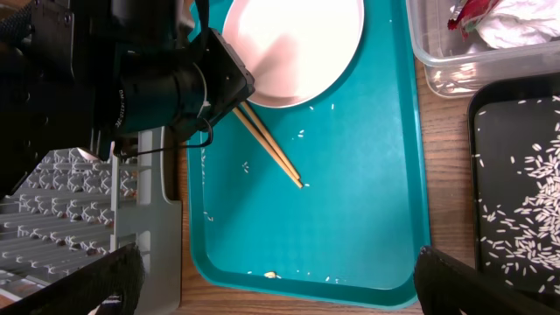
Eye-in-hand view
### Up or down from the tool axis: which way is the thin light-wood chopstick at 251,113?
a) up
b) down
b) down

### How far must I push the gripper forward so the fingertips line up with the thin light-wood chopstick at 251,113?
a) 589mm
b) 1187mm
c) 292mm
c) 292mm

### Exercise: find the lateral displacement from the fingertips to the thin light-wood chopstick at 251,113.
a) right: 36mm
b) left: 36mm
b) left: 36mm

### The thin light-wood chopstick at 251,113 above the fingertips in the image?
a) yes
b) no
a) yes

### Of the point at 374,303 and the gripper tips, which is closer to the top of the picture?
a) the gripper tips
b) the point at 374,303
a) the gripper tips

